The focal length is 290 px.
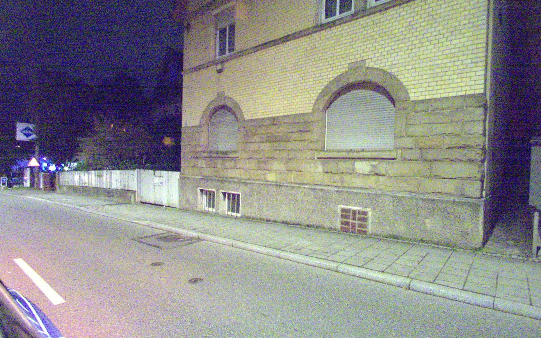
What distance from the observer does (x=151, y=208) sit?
37.8 feet

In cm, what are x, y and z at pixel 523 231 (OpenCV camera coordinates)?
(541, 130, 630)

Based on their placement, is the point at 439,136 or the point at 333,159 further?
the point at 333,159

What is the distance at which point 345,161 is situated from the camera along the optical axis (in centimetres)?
659

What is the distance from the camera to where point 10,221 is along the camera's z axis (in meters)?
9.35

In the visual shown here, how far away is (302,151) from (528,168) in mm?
10940

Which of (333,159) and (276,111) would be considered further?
(276,111)

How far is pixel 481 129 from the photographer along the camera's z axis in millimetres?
5002

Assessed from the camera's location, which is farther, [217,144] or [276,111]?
[217,144]

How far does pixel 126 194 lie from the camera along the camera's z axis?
13.6 metres

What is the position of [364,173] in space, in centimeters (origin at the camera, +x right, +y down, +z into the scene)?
(204, 9, 632)

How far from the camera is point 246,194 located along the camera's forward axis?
8.54m

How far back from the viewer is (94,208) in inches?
467

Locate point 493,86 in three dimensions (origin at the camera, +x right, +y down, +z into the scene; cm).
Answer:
(392, -141, 518)

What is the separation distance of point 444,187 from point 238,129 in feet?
18.9

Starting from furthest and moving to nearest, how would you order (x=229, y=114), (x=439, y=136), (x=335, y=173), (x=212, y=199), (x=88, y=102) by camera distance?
(x=88, y=102) → (x=212, y=199) → (x=229, y=114) → (x=335, y=173) → (x=439, y=136)

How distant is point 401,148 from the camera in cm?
587

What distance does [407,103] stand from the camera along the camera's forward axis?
576 cm

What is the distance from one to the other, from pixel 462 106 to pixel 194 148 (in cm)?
799

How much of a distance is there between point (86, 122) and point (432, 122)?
103 feet

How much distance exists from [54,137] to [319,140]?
29647mm

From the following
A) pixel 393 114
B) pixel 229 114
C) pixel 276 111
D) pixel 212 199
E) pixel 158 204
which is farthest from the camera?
pixel 158 204

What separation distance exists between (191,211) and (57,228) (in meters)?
3.90
